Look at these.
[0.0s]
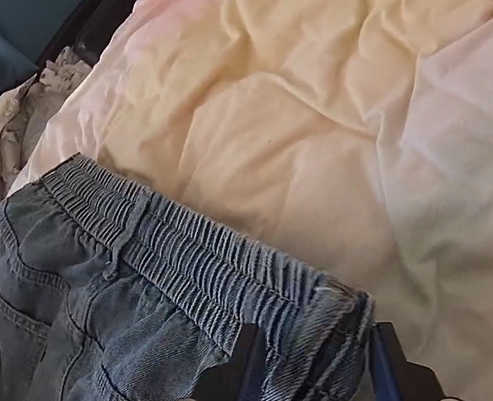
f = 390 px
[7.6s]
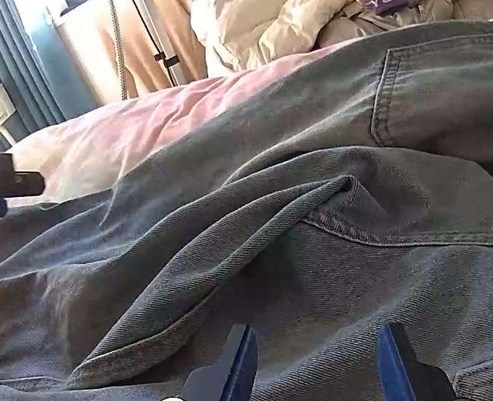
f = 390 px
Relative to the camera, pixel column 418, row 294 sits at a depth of 16.0 cm.
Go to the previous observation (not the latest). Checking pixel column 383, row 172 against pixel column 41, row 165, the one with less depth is pixel column 383, row 172.
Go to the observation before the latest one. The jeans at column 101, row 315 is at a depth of 22.8 cm.
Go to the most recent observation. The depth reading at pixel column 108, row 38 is 137.6 cm.
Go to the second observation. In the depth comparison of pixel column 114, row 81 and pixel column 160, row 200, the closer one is pixel column 160, row 200.
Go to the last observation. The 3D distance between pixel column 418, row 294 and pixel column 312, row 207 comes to 6.9 cm.
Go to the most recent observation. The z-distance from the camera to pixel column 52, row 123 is 164.8 cm.
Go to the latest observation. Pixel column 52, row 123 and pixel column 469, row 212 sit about 182.8 cm from each other.
